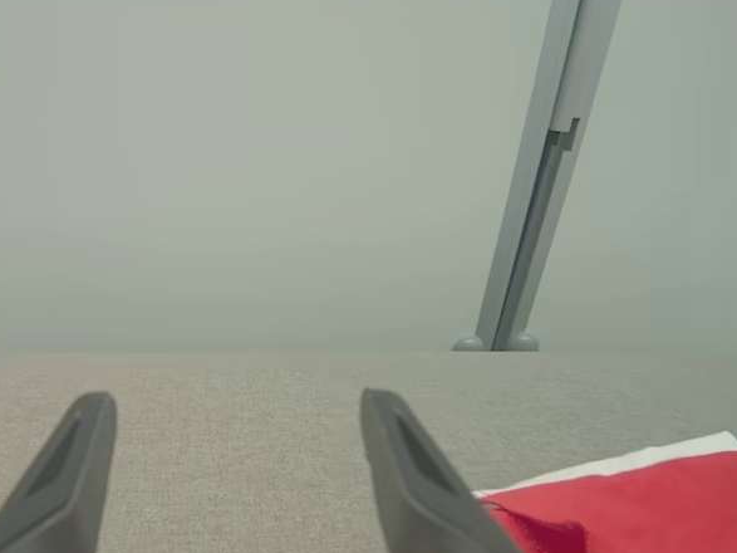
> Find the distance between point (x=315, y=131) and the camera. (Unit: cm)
67.9
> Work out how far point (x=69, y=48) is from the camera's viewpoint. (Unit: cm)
58.5
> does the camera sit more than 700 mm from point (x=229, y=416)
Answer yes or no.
no
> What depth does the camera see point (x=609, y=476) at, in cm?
28.8
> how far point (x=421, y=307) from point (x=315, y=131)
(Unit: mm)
252
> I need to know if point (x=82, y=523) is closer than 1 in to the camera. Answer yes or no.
no
